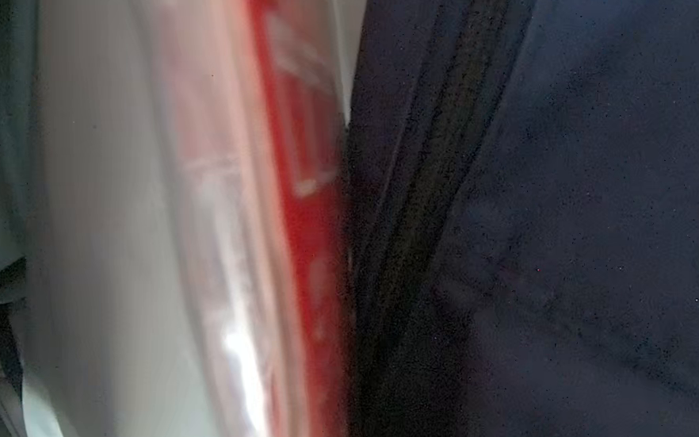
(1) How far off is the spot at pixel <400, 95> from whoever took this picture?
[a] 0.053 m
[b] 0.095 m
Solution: b
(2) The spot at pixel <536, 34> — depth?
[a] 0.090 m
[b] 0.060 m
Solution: a
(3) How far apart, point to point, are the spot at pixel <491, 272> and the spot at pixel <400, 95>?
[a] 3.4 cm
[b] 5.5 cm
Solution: a
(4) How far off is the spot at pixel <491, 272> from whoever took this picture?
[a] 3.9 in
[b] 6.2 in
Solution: a
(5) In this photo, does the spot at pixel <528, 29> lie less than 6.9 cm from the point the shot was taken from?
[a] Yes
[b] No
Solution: b
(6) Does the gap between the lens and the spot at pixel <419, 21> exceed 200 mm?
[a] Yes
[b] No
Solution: b
